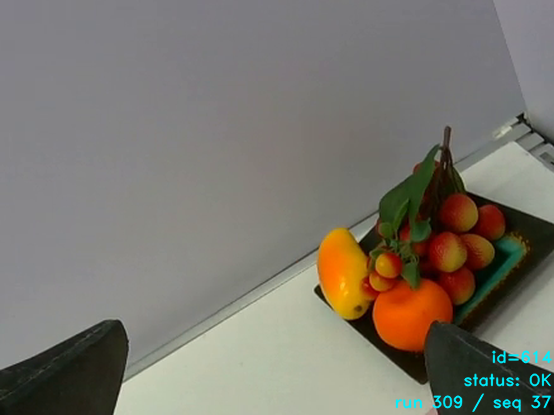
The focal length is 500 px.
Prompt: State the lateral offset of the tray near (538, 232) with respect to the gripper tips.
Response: right: 25.8 cm

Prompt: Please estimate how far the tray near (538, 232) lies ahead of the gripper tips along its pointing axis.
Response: around 26.1 cm

